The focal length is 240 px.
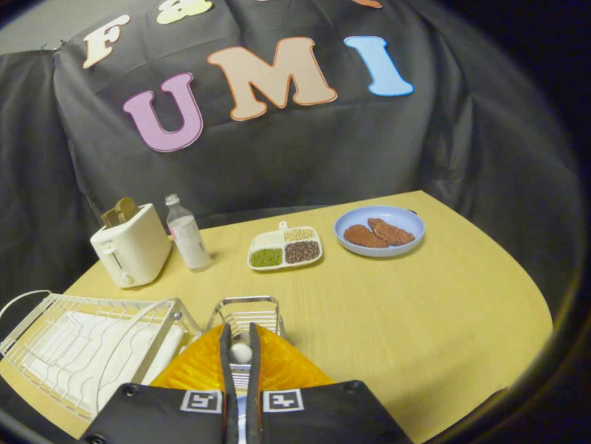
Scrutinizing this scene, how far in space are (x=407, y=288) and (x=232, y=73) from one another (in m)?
0.799

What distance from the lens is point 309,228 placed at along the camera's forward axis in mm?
564

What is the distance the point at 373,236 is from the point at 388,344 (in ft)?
0.893

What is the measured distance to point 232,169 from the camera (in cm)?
74.5

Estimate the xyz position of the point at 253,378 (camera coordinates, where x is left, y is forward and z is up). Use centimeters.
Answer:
(1.3, 7.6, -7.3)

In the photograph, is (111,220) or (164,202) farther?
(164,202)

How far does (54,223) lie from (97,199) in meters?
0.239

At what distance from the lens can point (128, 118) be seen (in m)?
0.636

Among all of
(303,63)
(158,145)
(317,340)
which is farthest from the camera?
(158,145)

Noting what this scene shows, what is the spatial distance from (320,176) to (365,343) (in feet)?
1.943

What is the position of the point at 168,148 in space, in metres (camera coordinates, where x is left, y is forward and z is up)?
(0.430, 0.704, 0.309)

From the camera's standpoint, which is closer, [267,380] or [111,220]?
[267,380]

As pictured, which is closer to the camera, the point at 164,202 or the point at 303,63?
the point at 303,63

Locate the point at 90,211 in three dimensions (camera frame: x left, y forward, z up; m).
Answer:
(0.879, 0.742, 0.070)

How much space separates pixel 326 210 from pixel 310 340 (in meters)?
0.428

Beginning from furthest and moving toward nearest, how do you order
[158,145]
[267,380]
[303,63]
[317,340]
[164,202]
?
[164,202]
[158,145]
[303,63]
[317,340]
[267,380]

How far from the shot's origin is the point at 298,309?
1.169 ft

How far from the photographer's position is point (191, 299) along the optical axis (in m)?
0.410

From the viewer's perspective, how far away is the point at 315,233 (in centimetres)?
53.9

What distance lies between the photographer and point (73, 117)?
570 millimetres

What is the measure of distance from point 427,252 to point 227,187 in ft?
2.116

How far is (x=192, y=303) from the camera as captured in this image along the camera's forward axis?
0.401 m

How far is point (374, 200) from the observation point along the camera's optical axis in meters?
0.715
